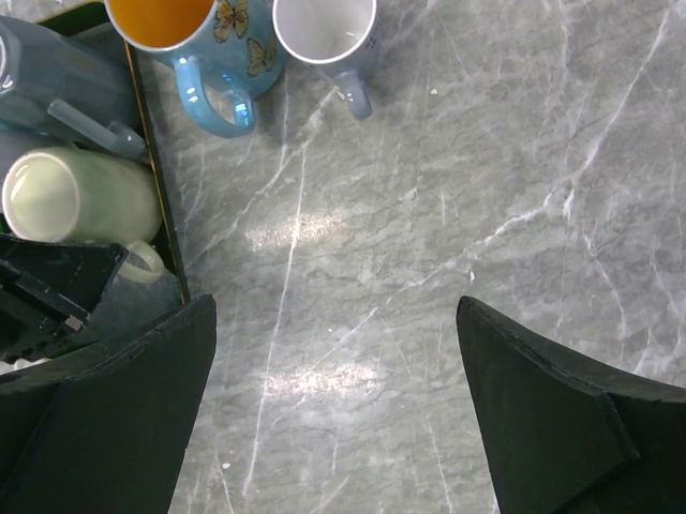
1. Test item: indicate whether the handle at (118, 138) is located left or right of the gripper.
Left
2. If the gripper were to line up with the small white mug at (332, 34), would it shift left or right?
Left
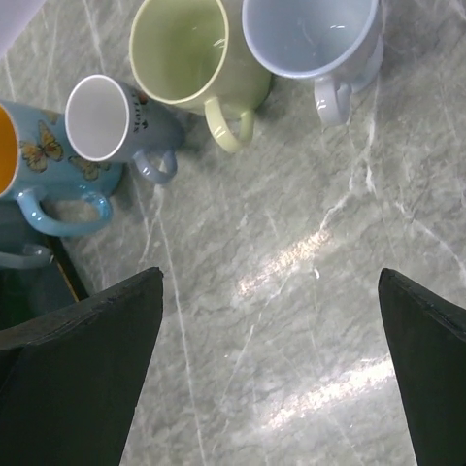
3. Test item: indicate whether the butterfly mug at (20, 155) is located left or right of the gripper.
Left
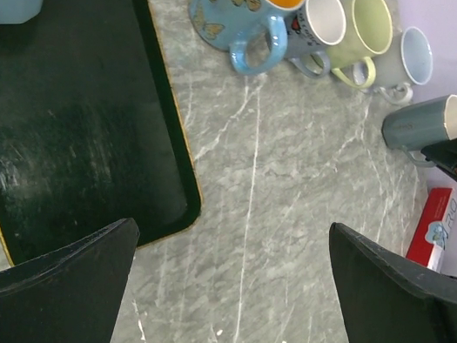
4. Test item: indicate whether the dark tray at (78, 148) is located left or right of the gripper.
Left
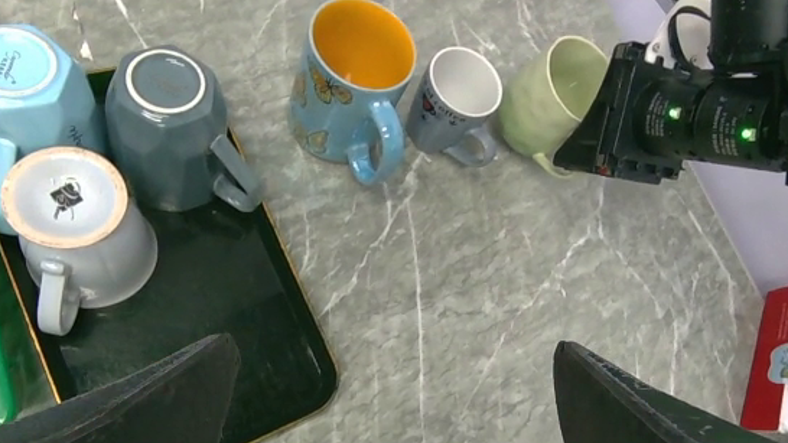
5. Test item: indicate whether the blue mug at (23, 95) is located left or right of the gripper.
Left
